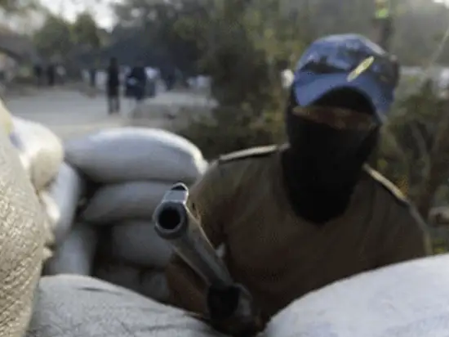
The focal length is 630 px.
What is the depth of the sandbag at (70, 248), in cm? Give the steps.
Endpoints: (77, 222), (77, 274)
Actual span ≈ 18.1 cm
Span in pixels = 274 - 222 = 52 px
Distance = focal length * actual span / span in pixels = 630 * 18.1 / 52 = 219.3 cm
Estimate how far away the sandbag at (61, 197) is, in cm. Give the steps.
Endpoints: (75, 169), (53, 242)
Actual span ≈ 25.9 cm
Span in pixels = sqrt((75 - 53)^2 + (242 - 169)^2) = 76 px
Distance = focal length * actual span / span in pixels = 630 * 25.9 / 76 = 214.7 cm
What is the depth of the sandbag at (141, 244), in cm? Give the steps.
Endpoints: (111, 247), (171, 247)
Actual span ≈ 22.8 cm
Span in pixels = 171 - 111 = 60 px
Distance = focal length * actual span / span in pixels = 630 * 22.8 / 60 = 239.4 cm
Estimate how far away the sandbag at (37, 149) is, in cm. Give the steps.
Endpoints: (11, 115), (44, 188)
Actual span ≈ 24.5 cm
Span in pixels = sqrt((44 - 11)^2 + (188 - 115)^2) = 80 px
Distance = focal length * actual span / span in pixels = 630 * 24.5 / 80 = 192.9 cm
